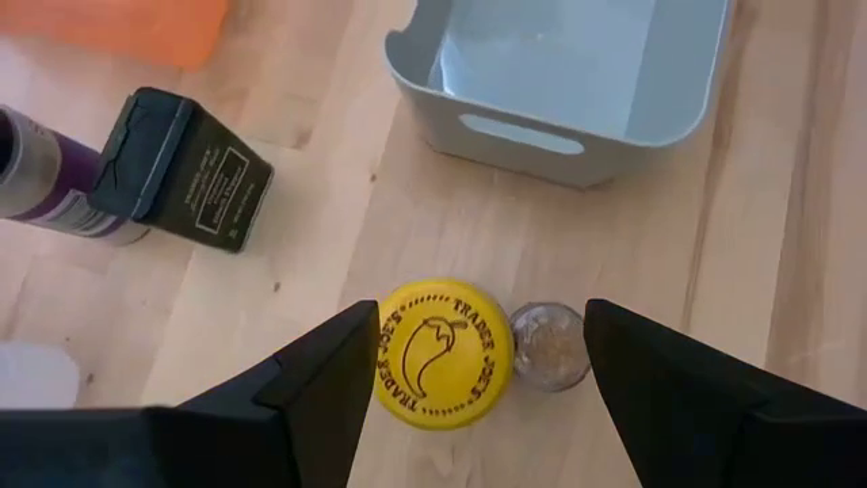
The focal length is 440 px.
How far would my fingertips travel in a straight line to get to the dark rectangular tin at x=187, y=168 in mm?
153 millimeters.
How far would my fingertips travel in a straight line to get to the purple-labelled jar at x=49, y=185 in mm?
204 millimeters.
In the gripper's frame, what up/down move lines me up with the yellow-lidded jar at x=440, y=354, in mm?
Down by 22 millimeters.
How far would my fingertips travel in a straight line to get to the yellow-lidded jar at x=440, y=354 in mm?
31 millimeters.
